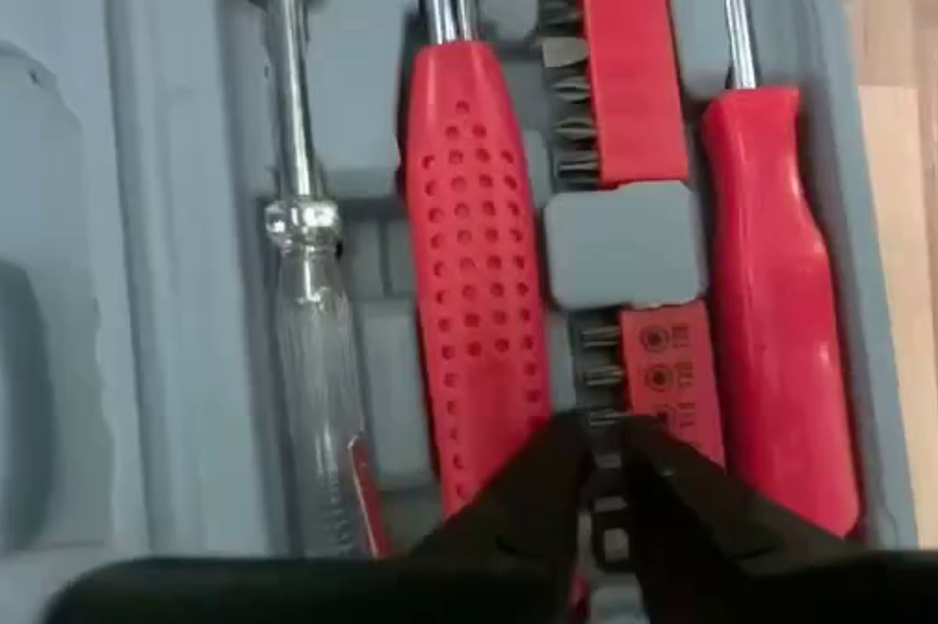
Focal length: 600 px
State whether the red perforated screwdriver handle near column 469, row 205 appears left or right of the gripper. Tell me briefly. Should be left.
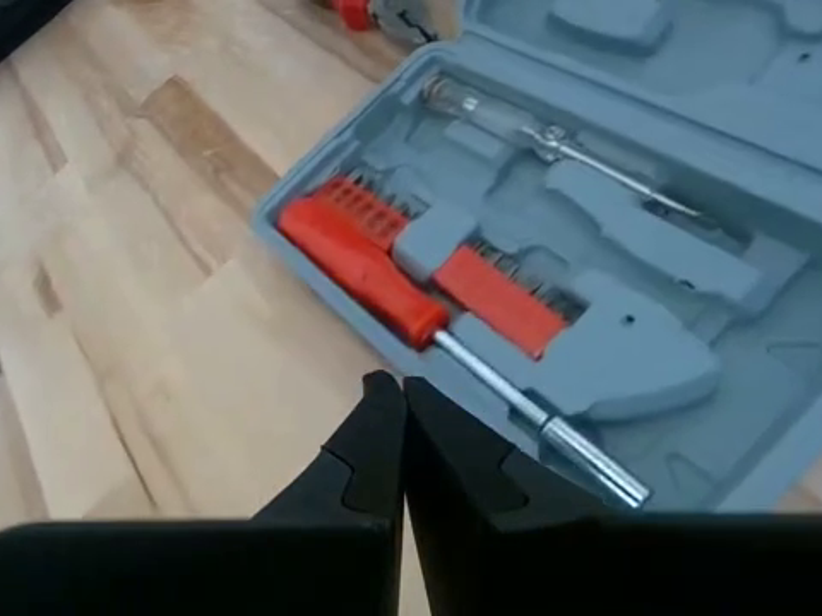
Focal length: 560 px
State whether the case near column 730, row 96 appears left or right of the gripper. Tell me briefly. Should be right.
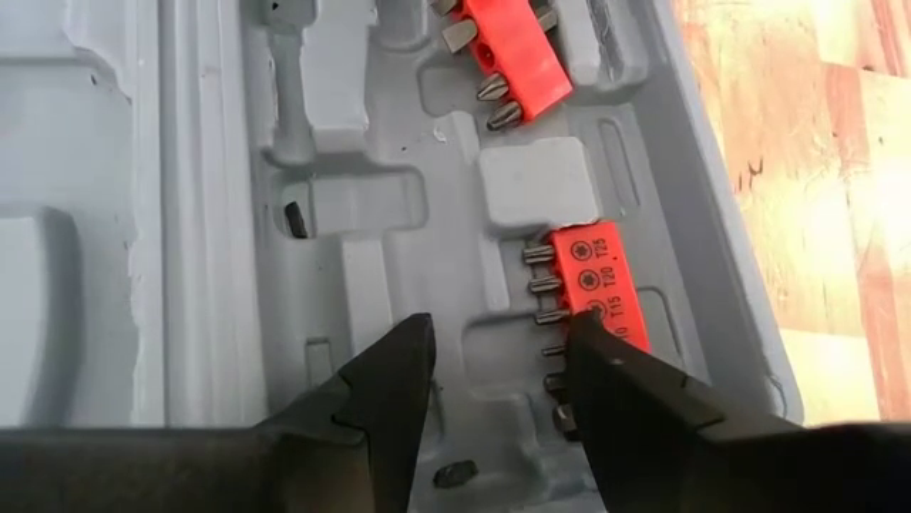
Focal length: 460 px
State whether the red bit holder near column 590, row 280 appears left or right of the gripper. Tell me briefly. Should be right.
